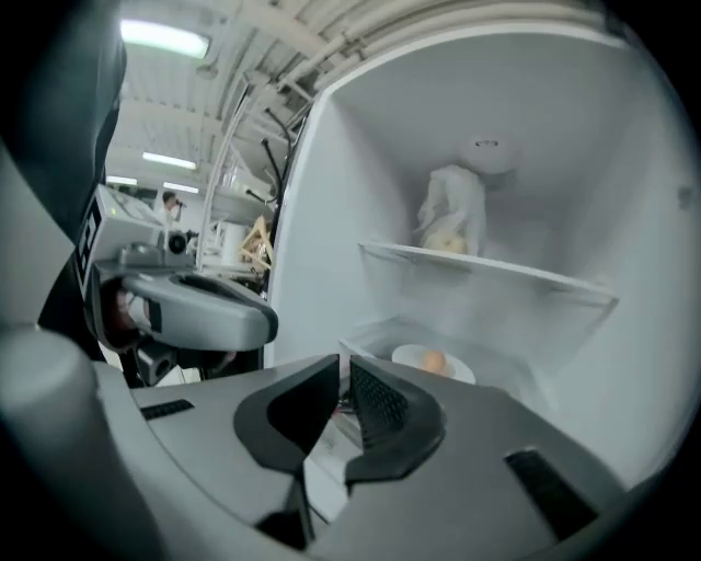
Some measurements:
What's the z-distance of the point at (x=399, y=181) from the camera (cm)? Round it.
38 centimeters

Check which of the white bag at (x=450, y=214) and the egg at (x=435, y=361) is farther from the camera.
the white bag

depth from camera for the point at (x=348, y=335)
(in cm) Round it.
35 centimeters

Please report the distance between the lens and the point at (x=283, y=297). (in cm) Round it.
23 centimeters

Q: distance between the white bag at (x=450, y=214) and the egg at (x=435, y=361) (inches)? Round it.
11 inches

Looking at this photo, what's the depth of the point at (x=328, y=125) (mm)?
206 millimeters

